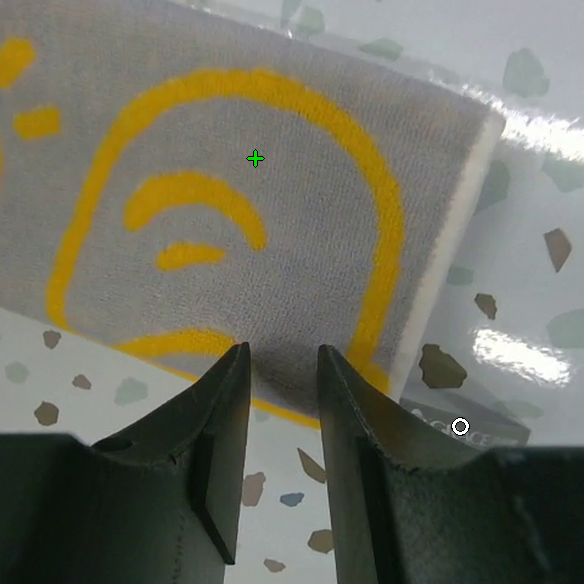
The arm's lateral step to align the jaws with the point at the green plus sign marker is one centimetre to the left.
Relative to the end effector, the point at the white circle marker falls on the right.
